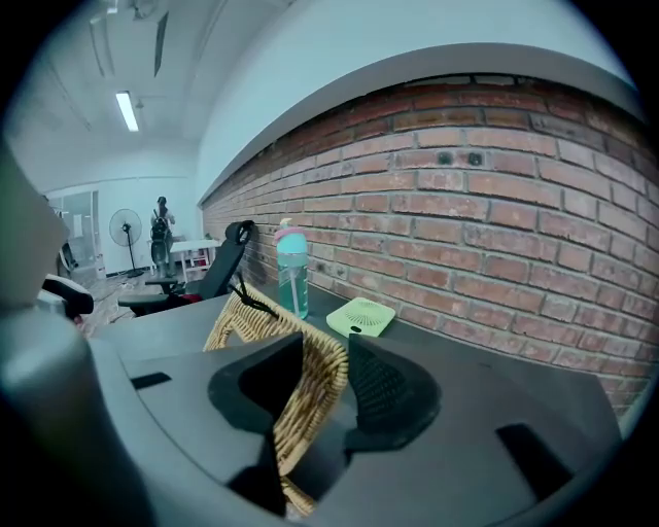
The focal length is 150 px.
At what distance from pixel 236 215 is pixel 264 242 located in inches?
23.72

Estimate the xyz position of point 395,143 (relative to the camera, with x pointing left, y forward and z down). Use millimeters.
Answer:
(-186, 350, -319)

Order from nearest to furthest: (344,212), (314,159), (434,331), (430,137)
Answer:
(430,137) → (434,331) → (344,212) → (314,159)

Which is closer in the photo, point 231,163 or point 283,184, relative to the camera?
point 283,184

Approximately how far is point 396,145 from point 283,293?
0.516 meters

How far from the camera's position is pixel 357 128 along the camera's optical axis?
1.344ft

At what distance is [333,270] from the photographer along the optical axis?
1.889 feet

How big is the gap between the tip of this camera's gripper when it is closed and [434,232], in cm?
37.1

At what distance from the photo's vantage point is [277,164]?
0.724 metres

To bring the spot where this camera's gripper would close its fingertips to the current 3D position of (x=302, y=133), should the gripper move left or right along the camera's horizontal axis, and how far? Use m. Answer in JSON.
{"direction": "left", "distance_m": 0.109}

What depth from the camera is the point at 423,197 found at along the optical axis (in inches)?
13.27

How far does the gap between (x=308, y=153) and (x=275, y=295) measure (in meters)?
0.586

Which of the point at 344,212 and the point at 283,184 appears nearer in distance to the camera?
the point at 344,212

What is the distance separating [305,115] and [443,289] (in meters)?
0.729

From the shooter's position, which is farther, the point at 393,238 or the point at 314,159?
the point at 314,159

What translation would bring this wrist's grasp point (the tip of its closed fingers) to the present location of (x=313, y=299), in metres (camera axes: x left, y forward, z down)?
(0.047, 0.441, 0.090)

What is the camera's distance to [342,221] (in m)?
0.514

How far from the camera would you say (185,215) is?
2924 millimetres

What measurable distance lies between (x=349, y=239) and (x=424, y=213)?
24.0cm

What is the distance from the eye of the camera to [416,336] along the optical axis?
0.353m

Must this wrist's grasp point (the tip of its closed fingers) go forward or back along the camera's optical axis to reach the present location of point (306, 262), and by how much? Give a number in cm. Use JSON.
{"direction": "forward", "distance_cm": 29.0}

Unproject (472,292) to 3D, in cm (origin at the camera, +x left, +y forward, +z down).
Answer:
(-34.3, 28.9, 8.0)

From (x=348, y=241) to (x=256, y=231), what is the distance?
728mm

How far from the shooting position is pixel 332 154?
19.48 inches

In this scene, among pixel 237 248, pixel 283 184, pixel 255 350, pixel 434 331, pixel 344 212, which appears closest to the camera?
pixel 255 350

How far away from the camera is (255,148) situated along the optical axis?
2.335ft

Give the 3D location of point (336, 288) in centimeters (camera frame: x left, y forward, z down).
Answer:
(-2.9, 57.8, 11.1)
